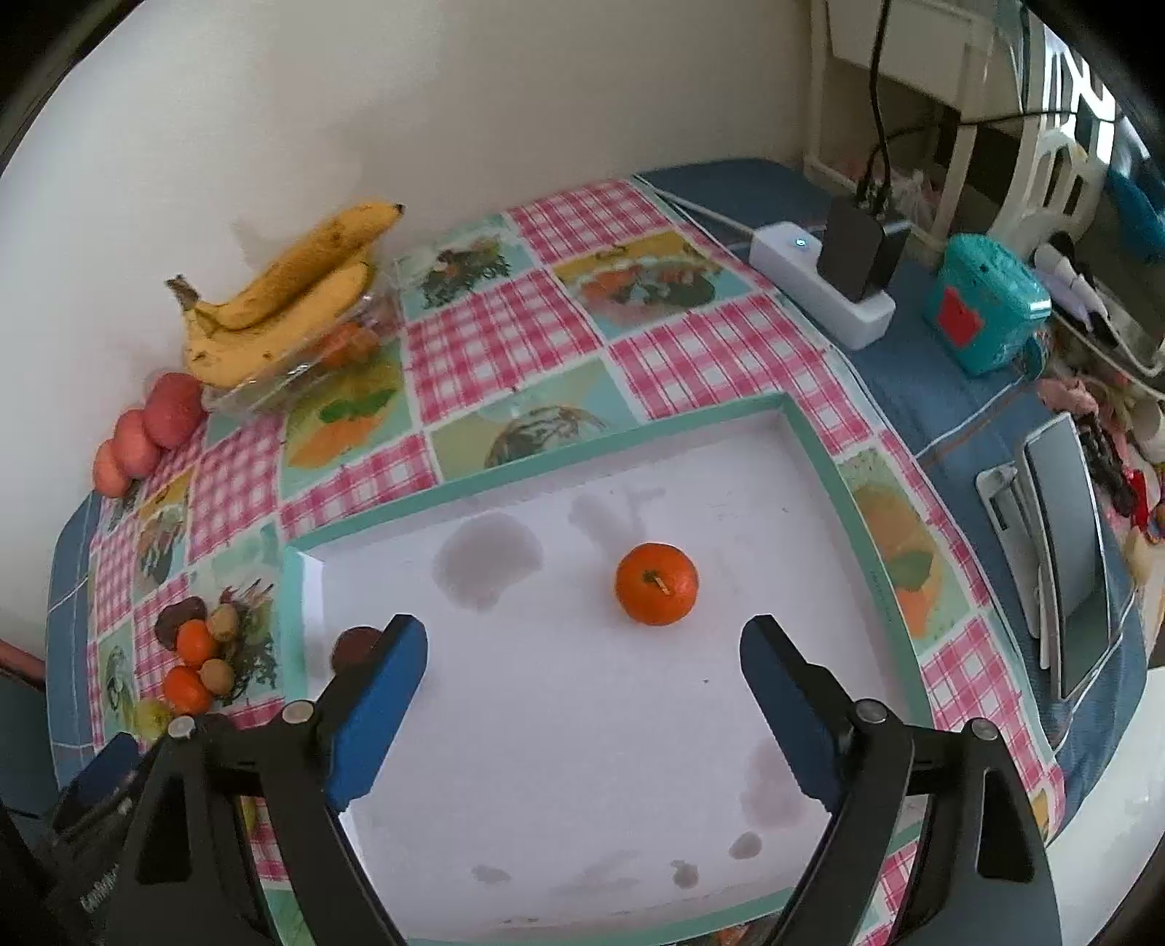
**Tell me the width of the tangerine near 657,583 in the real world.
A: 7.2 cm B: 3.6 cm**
B

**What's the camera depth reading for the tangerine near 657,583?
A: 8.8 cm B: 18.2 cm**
B

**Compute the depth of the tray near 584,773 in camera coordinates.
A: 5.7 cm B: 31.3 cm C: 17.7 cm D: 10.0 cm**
C

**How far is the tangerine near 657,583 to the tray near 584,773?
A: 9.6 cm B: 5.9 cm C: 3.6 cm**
A

